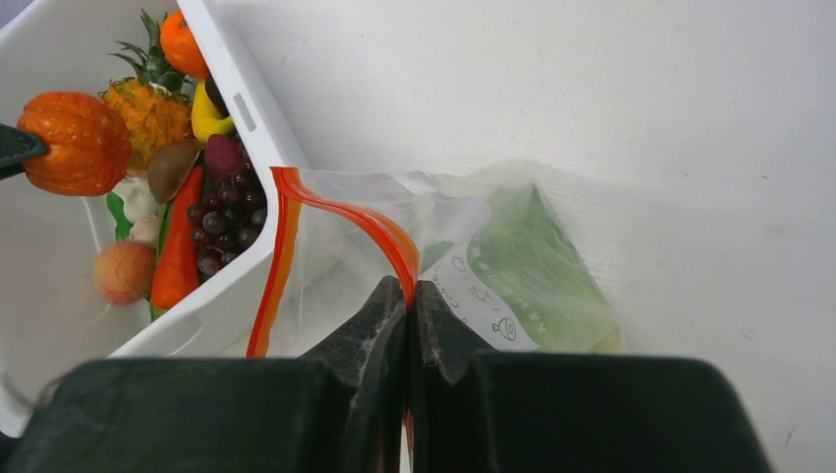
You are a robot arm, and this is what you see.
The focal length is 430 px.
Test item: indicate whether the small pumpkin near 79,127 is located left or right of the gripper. I'd say left.
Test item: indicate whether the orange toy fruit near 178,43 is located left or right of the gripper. I'd say left.
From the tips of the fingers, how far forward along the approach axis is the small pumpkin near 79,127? Looks like 16.9 centimetres.
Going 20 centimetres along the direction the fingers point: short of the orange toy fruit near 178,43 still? Yes
